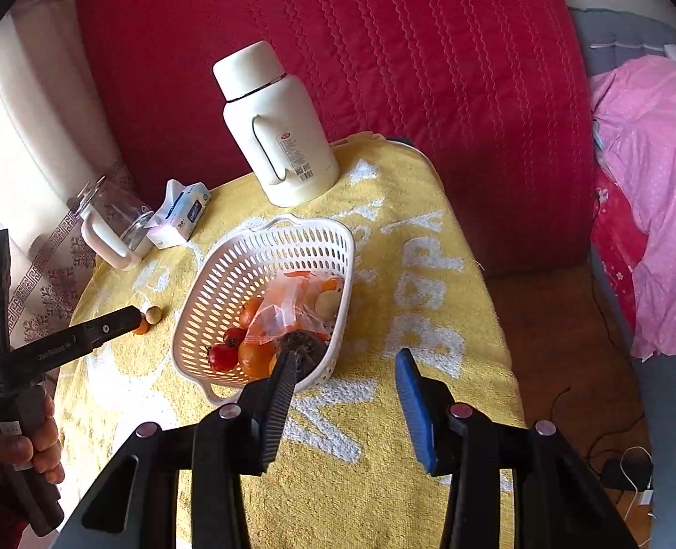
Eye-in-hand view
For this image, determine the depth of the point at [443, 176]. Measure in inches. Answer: approx. 32.5 in
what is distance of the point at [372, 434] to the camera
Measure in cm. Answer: approx. 19.9 cm
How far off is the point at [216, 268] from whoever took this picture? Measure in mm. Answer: approx. 291 mm
